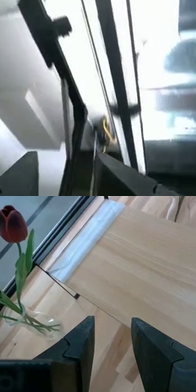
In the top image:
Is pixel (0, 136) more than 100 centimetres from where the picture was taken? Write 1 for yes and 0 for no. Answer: 1
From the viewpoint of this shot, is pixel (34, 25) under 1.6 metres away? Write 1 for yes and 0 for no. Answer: 1
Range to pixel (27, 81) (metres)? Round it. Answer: roughly 3.07 metres
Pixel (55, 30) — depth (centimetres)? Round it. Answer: roughly 81 centimetres
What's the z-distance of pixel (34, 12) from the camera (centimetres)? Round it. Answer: roughly 74 centimetres
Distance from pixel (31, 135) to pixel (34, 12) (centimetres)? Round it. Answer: roughly 317 centimetres
